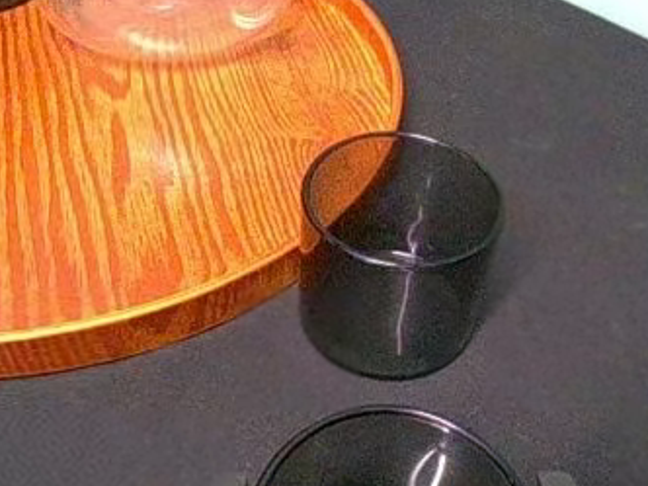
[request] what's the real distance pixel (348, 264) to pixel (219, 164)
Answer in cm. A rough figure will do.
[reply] around 13 cm
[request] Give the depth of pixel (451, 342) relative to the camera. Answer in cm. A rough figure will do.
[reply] around 26 cm
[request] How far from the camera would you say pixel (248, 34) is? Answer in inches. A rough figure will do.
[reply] around 15 in
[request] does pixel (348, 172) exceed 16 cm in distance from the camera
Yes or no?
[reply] yes
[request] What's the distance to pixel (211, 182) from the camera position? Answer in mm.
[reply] around 328 mm
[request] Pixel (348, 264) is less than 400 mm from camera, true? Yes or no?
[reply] yes
